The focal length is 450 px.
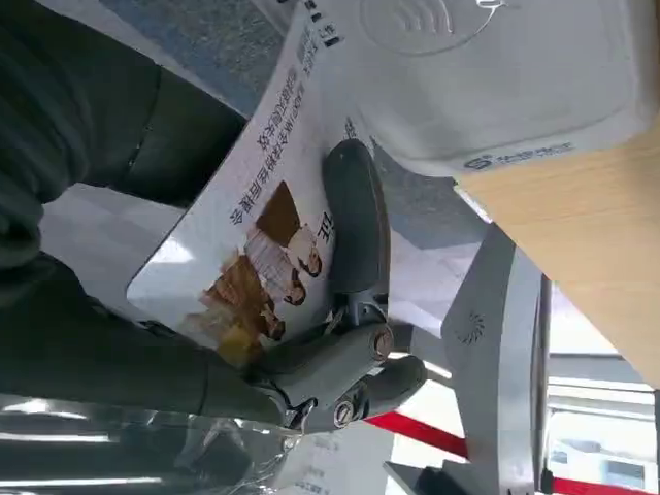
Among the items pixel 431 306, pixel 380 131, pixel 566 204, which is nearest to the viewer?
pixel 380 131

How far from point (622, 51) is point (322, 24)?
0.233ft

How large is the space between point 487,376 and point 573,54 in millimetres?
1167

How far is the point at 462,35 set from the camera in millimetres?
105

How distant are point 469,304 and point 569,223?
1.113 meters

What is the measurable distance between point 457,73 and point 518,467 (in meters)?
1.239

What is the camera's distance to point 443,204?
1644 millimetres

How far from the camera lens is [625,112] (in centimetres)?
11.3

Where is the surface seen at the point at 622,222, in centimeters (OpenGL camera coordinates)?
(14.5, 1.2, -21.2)

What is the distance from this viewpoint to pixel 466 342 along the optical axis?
1.235 metres

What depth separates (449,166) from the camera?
0.499 feet

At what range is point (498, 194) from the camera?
0.708 ft

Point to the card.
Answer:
[258,232]

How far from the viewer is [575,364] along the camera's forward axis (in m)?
2.894

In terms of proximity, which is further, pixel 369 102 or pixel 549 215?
pixel 549 215

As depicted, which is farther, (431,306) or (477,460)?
(431,306)

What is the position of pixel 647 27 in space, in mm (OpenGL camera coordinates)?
(70, 49, -95)

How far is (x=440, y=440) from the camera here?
41.39 inches

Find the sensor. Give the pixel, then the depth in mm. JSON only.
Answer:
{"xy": [523, 77], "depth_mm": 111}
